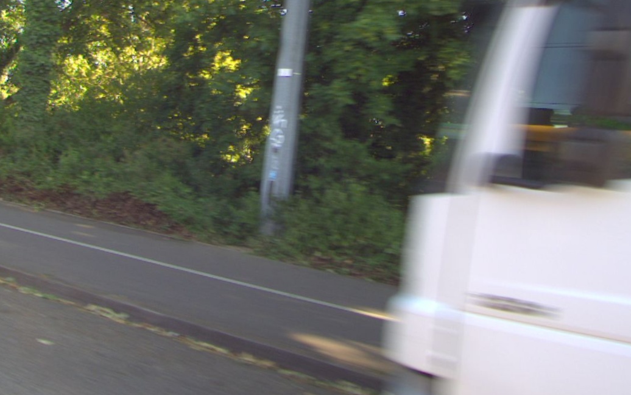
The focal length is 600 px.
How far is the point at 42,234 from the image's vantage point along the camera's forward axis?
8.57 meters

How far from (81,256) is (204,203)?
305 centimetres

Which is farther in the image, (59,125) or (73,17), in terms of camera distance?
(73,17)

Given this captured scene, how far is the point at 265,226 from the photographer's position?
10085 mm

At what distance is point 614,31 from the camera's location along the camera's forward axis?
2.09 meters

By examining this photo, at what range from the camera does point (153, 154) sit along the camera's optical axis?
11.2 meters

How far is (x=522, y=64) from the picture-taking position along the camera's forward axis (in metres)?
2.38

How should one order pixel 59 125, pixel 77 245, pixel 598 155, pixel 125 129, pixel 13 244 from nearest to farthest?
pixel 598 155
pixel 13 244
pixel 77 245
pixel 59 125
pixel 125 129

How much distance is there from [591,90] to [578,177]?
0.29 m

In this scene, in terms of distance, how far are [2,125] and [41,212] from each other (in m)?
4.58

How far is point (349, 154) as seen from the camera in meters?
10.0

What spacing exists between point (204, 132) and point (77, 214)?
446 centimetres

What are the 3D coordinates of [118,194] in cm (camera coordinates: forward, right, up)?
(1054, -358, 4)

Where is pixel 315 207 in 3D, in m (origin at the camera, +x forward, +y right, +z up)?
(11.14, -0.02, -0.18)

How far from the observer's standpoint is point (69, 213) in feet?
34.7

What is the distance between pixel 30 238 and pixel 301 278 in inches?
152

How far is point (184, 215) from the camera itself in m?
9.78

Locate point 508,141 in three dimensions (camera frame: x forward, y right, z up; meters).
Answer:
(2.35, 0.69, 0.20)

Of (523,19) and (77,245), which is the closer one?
(523,19)

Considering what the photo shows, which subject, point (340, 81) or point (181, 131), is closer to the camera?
point (340, 81)

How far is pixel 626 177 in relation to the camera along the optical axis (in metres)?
2.13

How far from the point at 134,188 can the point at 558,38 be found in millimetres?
8815

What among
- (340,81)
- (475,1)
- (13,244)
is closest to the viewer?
(475,1)
